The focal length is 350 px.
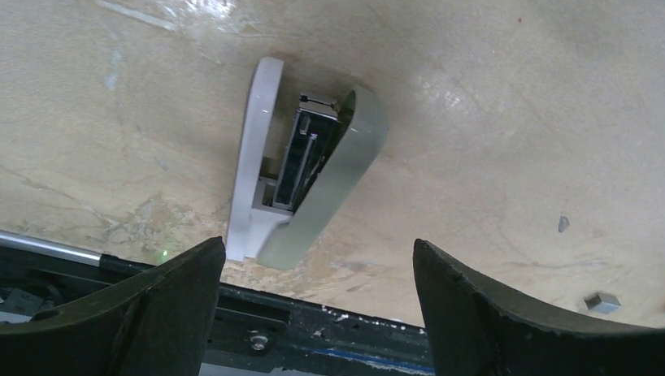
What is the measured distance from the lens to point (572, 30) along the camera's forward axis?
124 mm

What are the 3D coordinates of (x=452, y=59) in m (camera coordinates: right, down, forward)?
(0.046, -0.049, 0.133)

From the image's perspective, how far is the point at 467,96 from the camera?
14.3 centimetres

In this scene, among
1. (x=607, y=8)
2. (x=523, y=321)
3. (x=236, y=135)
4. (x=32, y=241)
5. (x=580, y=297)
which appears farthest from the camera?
(x=580, y=297)

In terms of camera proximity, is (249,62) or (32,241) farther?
(32,241)

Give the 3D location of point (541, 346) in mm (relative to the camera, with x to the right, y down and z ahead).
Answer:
(34, 26, 57)

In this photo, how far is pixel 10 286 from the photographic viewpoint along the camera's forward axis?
0.745 feet

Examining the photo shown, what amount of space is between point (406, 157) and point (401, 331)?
0.177 meters

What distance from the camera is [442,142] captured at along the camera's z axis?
159 mm

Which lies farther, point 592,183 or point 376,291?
point 376,291

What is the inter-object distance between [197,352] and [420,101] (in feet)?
0.414

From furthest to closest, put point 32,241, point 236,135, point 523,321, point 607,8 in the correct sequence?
point 32,241
point 236,135
point 607,8
point 523,321

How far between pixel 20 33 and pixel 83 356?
12.8 centimetres

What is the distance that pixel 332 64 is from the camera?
13.5 cm

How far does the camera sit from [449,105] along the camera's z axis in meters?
0.146

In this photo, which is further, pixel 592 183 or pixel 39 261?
pixel 39 261

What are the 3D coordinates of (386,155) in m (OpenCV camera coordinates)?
(0.025, -0.015, 0.164)

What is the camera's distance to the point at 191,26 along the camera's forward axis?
0.126 m

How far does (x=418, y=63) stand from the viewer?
13.4 centimetres

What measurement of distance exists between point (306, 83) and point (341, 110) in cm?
2.0

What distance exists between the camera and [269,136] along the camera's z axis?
0.518ft

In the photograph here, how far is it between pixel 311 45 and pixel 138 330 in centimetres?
10.6

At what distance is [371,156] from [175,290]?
0.078 metres
